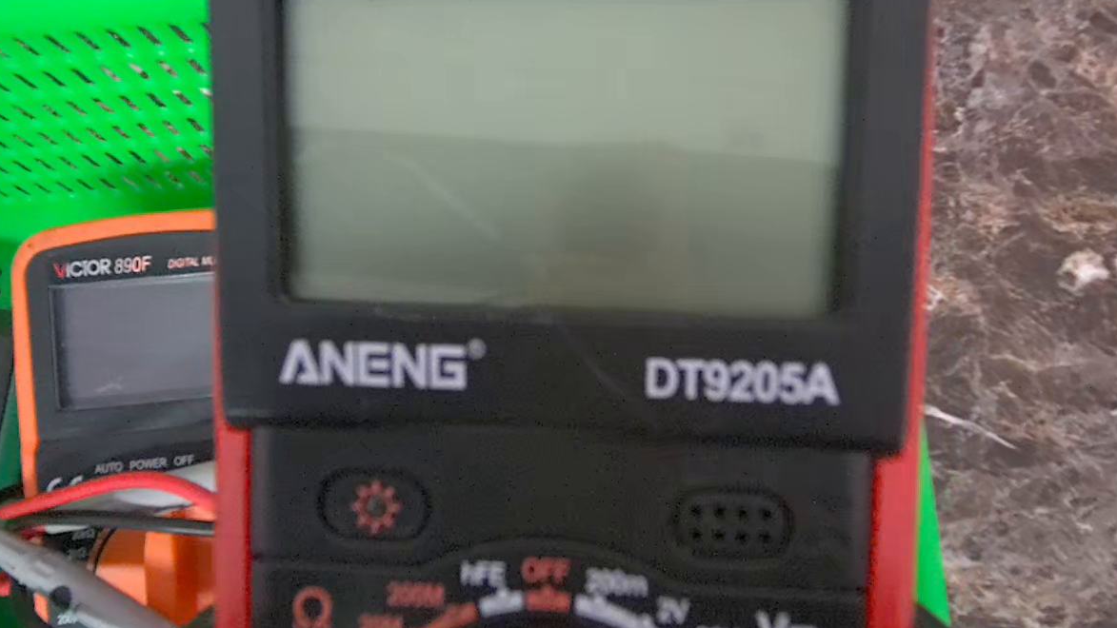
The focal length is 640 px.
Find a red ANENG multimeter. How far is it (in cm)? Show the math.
Location: (575, 42)
Opposite edges: (219, 333), (921, 333)
Span in the image = 921 - 219 = 702 px
Physical span ≈ 7.7 cm
Distance = focal length × physical span / span in the image = 640 × 7.7 / 702 = 7.0 cm
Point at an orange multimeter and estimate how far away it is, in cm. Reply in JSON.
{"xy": [111, 284], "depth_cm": 17.2}
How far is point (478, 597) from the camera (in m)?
0.073
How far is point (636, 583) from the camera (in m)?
0.074
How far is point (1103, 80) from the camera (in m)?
0.224
